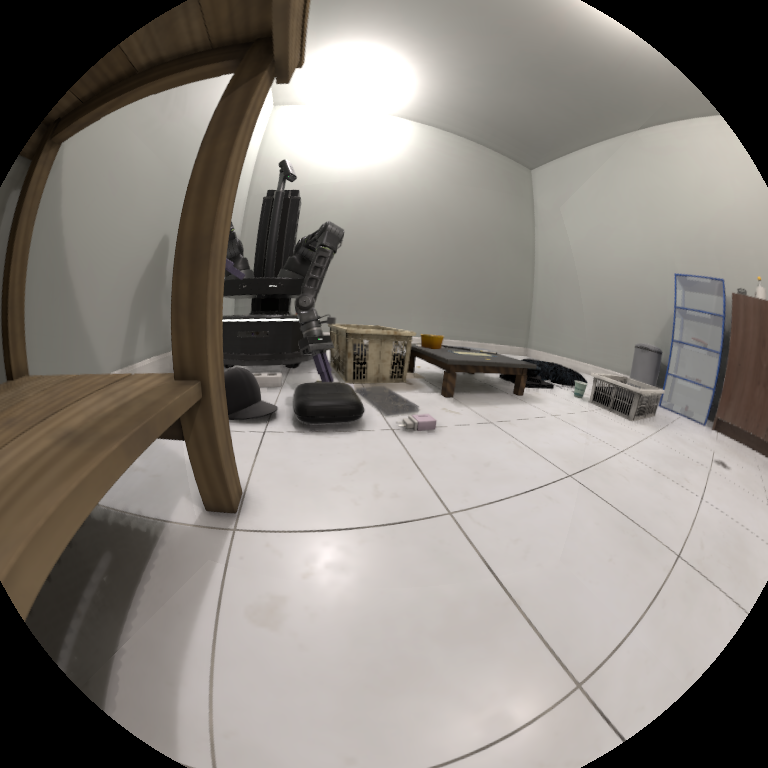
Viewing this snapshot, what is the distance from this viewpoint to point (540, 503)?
13.70 inches

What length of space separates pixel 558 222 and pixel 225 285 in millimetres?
3142

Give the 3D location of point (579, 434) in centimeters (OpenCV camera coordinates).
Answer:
(59.2, 15.3, 62.2)

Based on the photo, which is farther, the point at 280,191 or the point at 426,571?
the point at 280,191

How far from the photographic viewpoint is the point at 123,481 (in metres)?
0.261

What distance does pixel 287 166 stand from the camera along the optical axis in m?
0.989

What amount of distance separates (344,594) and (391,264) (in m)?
2.309

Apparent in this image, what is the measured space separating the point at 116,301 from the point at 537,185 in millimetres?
3888

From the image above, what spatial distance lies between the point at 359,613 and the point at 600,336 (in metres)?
2.646

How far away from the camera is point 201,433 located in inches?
9.79

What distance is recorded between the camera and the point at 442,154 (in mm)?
1900

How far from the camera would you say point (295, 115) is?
56.45 inches

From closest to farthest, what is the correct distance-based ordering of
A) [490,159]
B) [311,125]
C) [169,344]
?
1. [169,344]
2. [311,125]
3. [490,159]

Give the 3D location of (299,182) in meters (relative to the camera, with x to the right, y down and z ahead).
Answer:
(-0.737, -1.757, 1.706)

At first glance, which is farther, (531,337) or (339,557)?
(531,337)

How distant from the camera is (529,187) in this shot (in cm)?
221.4

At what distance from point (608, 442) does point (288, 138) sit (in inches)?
120.19

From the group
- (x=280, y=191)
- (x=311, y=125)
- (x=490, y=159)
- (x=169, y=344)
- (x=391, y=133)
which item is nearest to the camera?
(x=169, y=344)

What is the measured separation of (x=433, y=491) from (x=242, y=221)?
7.842ft

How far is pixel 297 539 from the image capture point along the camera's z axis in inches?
10.59

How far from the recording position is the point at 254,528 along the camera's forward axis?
0.889 feet

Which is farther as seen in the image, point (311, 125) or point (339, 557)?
point (311, 125)

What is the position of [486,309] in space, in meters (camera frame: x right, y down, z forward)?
(1.065, -0.774, 2.484)
